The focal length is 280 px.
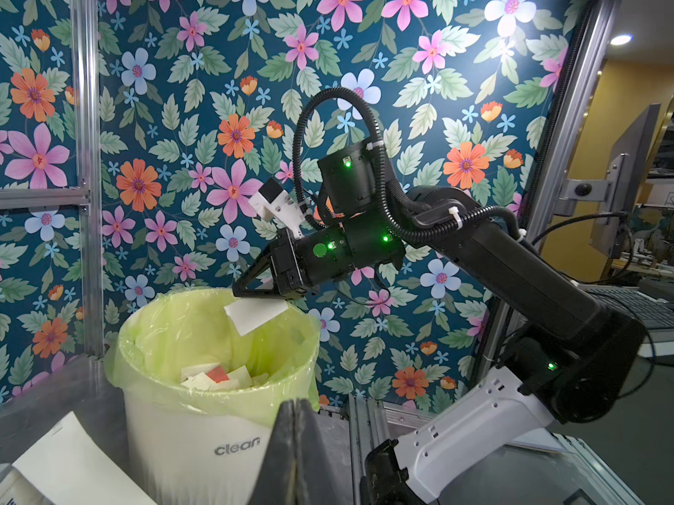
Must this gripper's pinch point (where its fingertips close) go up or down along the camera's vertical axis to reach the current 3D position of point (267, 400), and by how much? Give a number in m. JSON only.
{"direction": "down", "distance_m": 0.095}

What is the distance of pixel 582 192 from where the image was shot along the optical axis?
0.623 m

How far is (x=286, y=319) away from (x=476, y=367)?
52.6cm

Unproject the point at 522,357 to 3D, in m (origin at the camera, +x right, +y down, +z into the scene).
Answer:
(0.206, 0.112, 0.350)

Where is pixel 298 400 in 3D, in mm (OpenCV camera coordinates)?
(-13, 46, 92)

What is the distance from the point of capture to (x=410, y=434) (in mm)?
425

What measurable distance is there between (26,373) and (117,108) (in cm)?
61.0

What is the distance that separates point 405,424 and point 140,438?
599 mm

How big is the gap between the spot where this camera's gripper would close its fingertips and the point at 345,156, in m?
0.238

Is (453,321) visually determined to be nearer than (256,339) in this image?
No

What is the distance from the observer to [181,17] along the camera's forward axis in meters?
0.581

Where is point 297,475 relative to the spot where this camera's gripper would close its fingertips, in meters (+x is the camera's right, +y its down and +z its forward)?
(0.003, -0.002, -0.029)

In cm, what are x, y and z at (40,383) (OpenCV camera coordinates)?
(-68.7, 28.4, 56.5)

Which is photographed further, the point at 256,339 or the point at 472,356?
the point at 472,356

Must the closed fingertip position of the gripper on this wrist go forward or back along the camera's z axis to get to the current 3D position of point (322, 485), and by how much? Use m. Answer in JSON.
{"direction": "back", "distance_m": 0.033}

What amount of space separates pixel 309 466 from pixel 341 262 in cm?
24.5

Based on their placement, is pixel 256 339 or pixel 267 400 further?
pixel 256 339

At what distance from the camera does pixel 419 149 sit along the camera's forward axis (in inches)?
25.11

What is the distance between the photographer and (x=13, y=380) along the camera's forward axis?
1.702 feet

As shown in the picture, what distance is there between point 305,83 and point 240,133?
0.176 m

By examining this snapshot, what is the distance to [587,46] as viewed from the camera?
1.902 feet

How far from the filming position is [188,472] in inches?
11.40

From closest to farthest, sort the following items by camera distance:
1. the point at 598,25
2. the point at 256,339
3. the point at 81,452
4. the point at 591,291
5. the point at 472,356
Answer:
the point at 81,452 → the point at 591,291 → the point at 256,339 → the point at 598,25 → the point at 472,356

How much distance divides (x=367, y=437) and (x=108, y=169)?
0.868 meters

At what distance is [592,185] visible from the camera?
0.612 metres

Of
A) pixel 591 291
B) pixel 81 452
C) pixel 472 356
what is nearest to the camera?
pixel 81 452

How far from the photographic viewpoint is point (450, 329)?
729 millimetres
